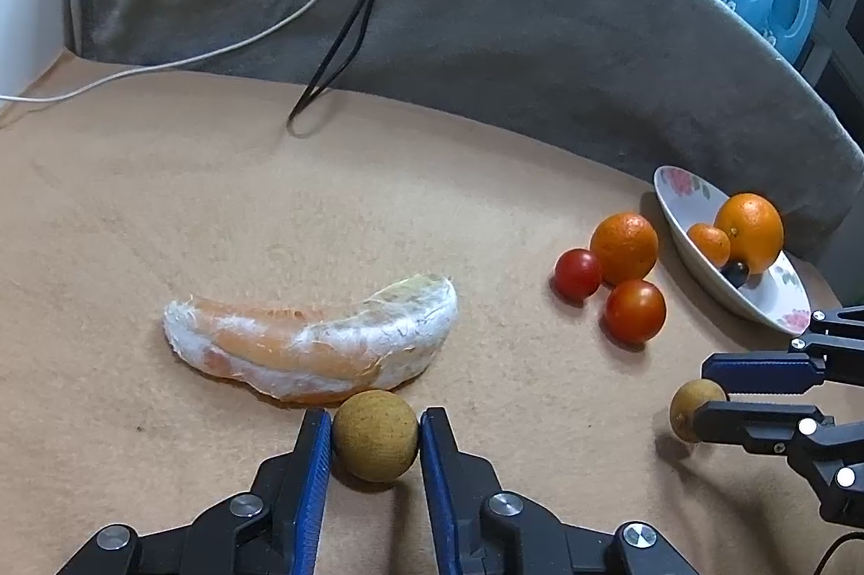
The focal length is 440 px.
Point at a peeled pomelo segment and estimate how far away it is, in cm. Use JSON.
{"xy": [298, 356], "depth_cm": 12.8}
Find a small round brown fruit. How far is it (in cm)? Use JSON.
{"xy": [699, 392], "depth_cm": 14.4}
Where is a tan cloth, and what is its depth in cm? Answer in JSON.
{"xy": [1, 401], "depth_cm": 10.5}
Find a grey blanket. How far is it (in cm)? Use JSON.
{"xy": [538, 24], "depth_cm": 25.1}
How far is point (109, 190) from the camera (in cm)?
17.8
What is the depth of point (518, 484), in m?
0.135
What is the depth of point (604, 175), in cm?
31.9
